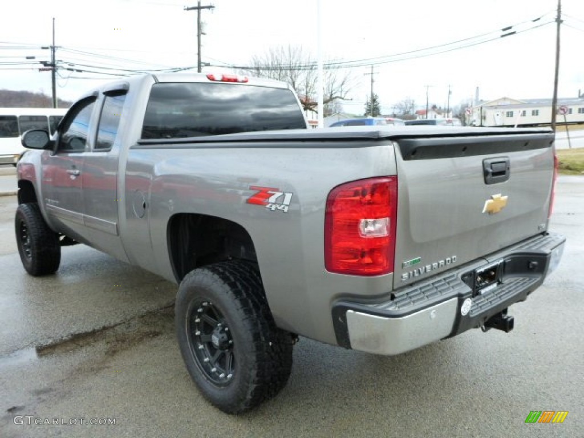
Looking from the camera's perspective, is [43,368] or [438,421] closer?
[438,421]

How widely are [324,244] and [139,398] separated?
165 centimetres

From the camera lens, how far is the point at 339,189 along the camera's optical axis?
2.08 meters

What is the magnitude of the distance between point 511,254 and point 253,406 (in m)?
1.69

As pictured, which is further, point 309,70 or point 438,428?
point 309,70

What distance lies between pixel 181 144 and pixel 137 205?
22.5 inches

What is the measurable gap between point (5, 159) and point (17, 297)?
22822 millimetres

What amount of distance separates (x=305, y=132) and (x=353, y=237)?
2.42ft

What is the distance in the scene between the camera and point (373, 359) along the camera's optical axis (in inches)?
135

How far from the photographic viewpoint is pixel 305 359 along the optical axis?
3434 millimetres

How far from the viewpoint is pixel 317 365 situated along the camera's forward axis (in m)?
3.34

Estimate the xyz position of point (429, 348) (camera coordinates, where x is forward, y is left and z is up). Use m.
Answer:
(3.56, -1.00, -0.94)

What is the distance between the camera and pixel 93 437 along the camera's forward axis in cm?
259

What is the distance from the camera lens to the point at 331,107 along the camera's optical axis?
2345 inches

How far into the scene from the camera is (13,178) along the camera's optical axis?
18438 mm

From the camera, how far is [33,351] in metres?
3.64

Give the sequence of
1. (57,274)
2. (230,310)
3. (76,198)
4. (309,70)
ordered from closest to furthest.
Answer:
(230,310), (76,198), (57,274), (309,70)

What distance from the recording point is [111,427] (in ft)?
8.78

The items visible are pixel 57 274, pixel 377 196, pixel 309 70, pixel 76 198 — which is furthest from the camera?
pixel 309 70

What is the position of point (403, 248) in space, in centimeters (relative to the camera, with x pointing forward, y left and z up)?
(216, -49, -13)

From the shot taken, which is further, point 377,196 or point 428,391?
point 428,391

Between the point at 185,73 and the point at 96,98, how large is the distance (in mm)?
810

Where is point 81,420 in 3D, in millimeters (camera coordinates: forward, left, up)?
(2752, 1181, -1130)
